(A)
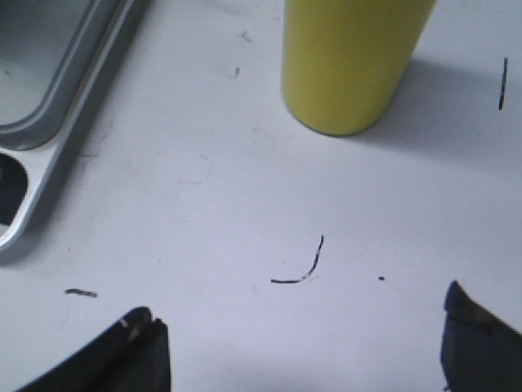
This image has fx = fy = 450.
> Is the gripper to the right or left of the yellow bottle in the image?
left
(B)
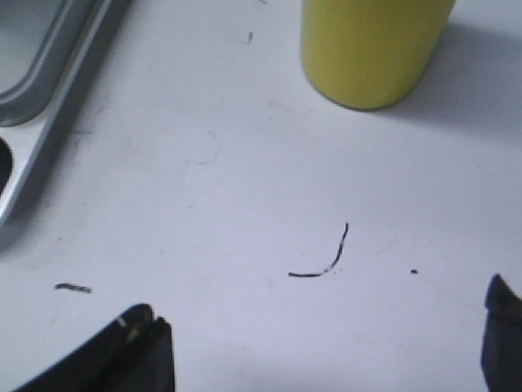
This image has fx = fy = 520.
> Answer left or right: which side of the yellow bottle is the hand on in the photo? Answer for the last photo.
left
